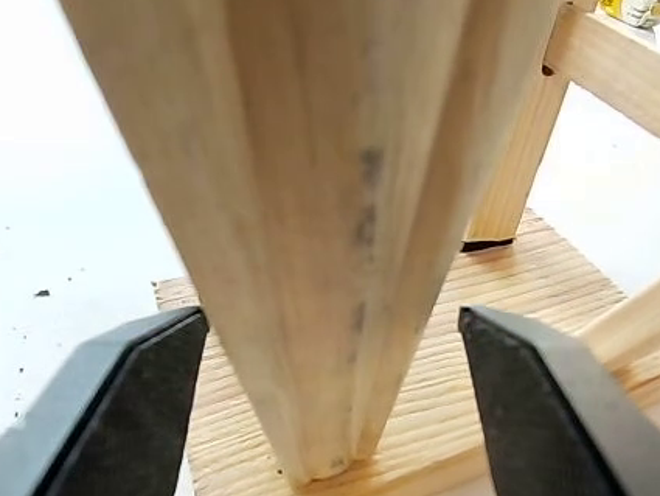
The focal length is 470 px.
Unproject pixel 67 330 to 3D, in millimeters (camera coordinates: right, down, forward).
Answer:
(-131, 42, 241)

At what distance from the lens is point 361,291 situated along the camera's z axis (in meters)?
0.085

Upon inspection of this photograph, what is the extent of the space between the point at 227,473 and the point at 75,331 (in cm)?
12.4

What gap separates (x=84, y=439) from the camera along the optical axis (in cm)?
6.0

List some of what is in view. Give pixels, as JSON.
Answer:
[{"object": "seat board", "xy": [548, 311]}]

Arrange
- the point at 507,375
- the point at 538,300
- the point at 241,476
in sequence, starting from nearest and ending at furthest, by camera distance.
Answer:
the point at 507,375
the point at 241,476
the point at 538,300

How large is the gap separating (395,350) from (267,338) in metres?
0.033

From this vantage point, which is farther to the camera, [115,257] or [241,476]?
[115,257]

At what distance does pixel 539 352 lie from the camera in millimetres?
70

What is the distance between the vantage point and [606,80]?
0.605 ft

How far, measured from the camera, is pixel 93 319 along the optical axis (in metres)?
0.247

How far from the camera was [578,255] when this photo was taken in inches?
10.24

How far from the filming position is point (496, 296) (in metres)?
0.235

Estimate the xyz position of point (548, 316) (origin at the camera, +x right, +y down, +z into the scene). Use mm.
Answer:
(107, 34, 224)

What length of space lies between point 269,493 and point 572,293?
0.178m

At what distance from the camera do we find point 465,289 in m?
0.238

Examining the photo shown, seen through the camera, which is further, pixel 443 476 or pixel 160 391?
pixel 443 476

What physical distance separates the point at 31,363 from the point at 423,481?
7.38 inches
